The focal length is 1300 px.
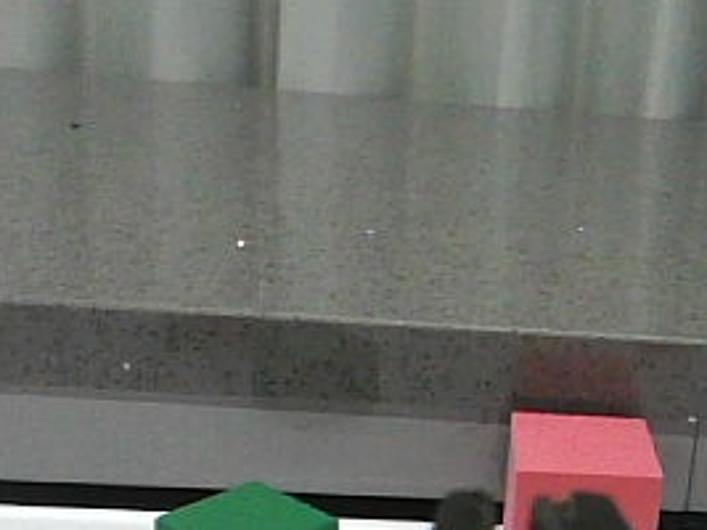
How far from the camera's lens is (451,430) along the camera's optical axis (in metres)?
0.58

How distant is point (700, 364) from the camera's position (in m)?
0.56

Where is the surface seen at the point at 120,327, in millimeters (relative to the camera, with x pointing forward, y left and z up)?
(582, 99, -27)

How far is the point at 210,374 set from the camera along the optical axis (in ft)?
1.92

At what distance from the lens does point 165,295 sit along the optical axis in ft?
1.95

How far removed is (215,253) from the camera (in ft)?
2.17

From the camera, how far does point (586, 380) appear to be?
0.57m

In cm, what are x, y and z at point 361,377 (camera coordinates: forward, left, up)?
(57.9, -0.4, -5.0)

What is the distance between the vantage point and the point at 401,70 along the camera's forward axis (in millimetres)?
1114

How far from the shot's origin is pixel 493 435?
58.3 centimetres

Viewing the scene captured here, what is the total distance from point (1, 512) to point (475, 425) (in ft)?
0.69

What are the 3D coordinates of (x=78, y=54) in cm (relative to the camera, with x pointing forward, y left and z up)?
(118.5, 23.5, 18.3)

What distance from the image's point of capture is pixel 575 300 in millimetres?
607

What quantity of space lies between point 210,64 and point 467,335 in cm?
66.0
